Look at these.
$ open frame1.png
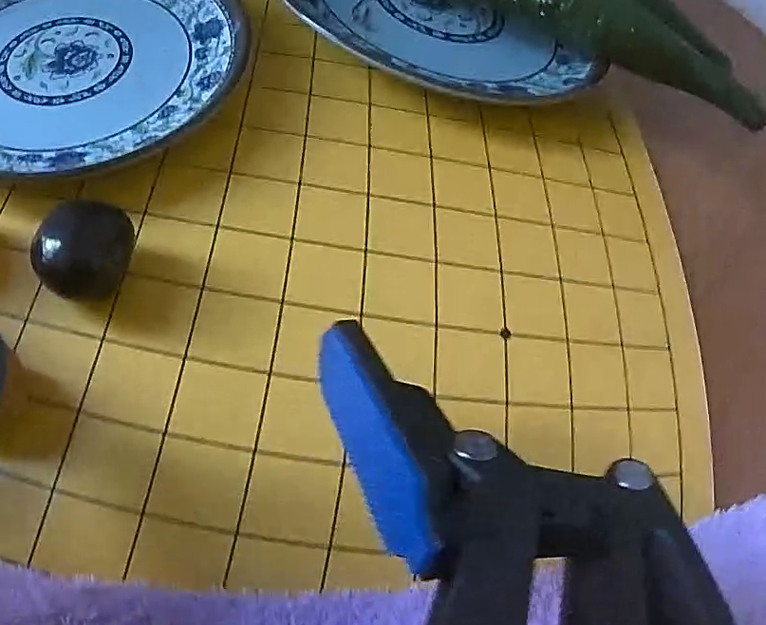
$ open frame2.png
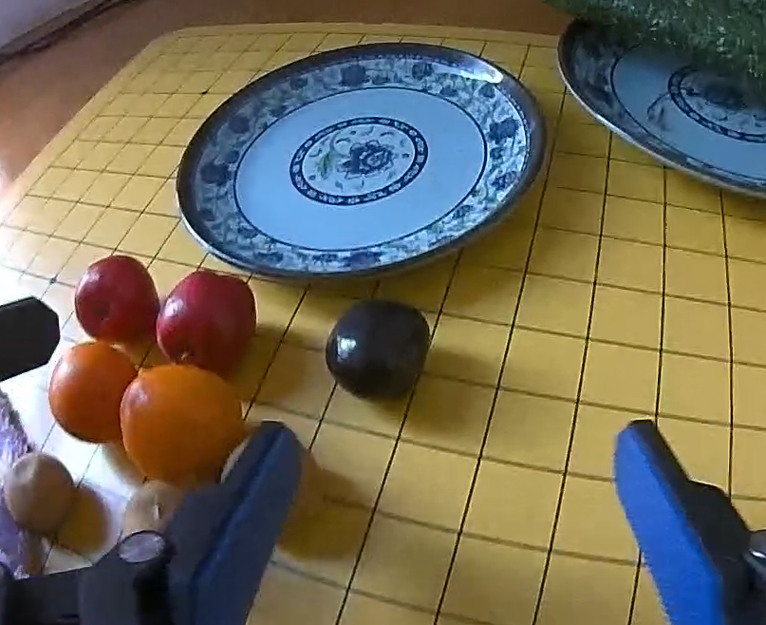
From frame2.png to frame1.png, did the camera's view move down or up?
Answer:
down
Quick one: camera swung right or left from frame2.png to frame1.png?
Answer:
right
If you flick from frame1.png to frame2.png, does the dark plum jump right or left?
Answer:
right
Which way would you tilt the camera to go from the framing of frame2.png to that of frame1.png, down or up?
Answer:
down
